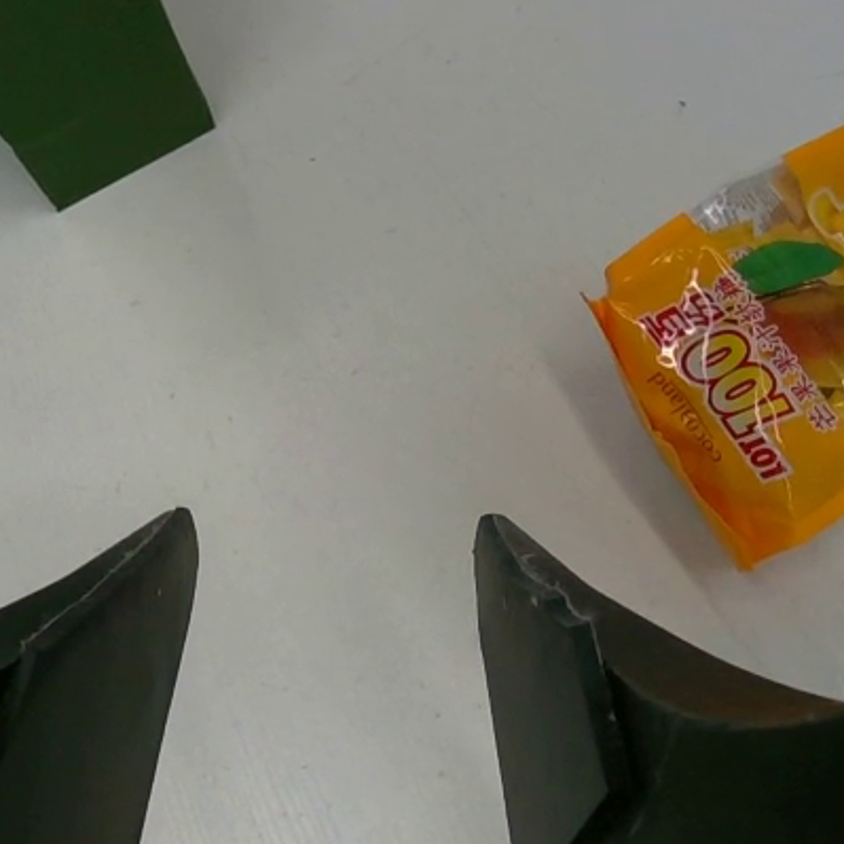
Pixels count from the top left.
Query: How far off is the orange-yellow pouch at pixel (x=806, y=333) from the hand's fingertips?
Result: approx. 0.247 metres
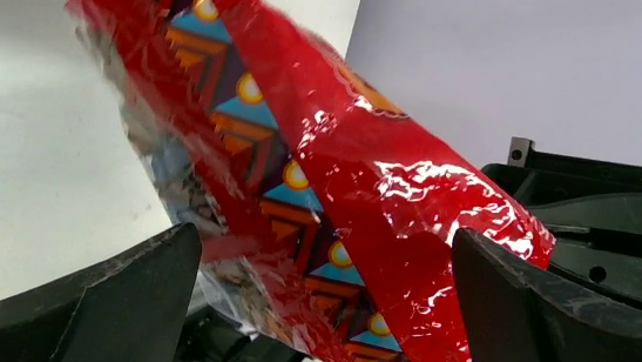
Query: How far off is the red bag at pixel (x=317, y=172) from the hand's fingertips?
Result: approx. 0.020 metres
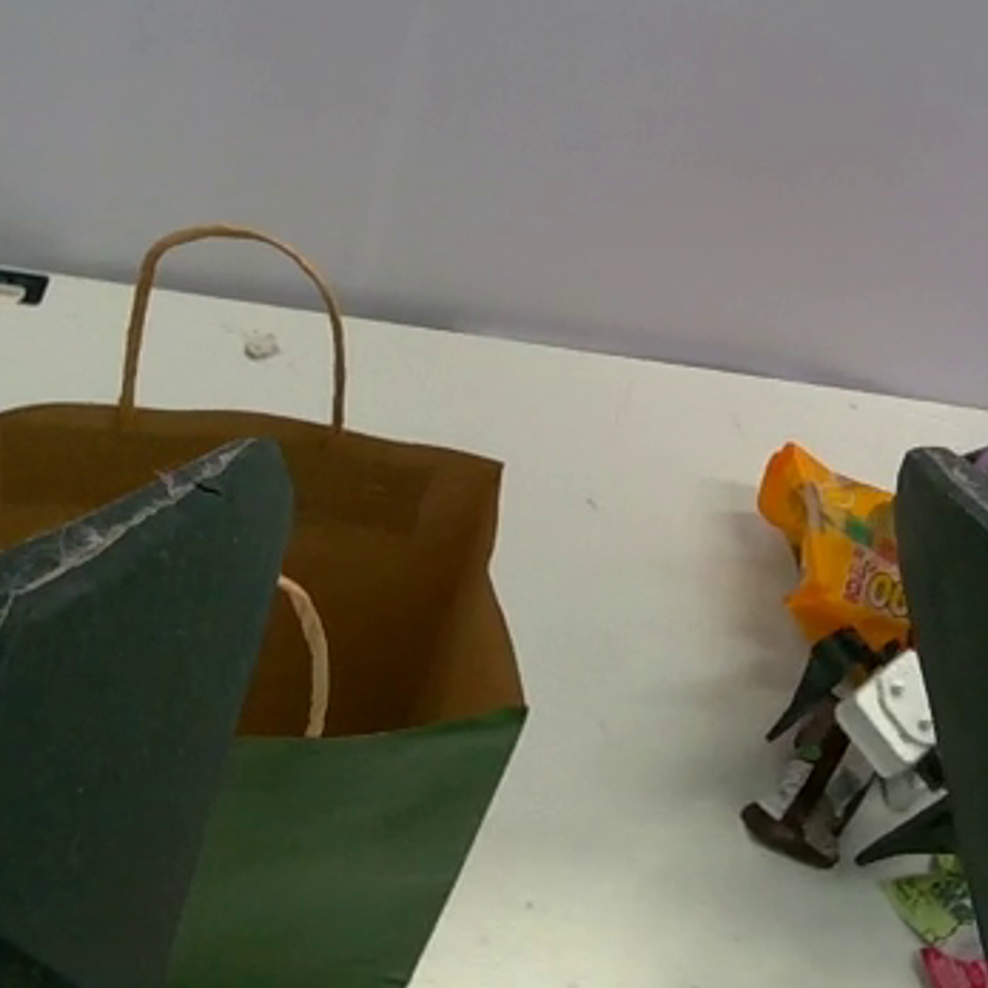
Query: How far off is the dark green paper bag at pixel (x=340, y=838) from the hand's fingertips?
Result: approx. 0.283 metres
